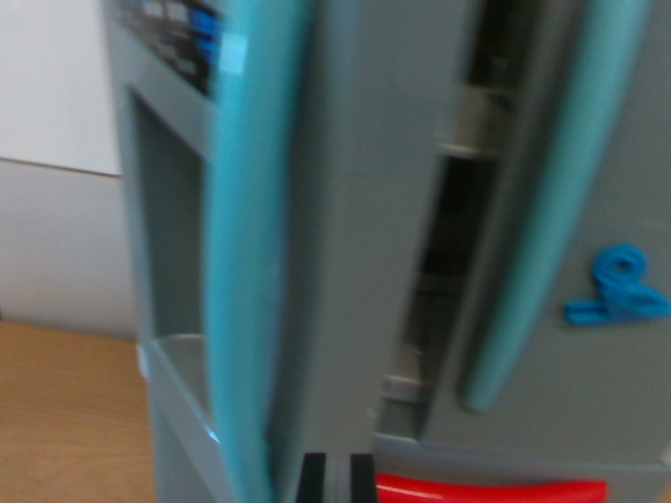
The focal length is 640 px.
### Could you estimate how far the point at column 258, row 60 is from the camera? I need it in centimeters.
16.1 cm

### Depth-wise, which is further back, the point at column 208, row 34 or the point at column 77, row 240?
the point at column 77, row 240

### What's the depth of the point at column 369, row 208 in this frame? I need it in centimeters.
19.5 cm

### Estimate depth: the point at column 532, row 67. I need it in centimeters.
26.1 cm

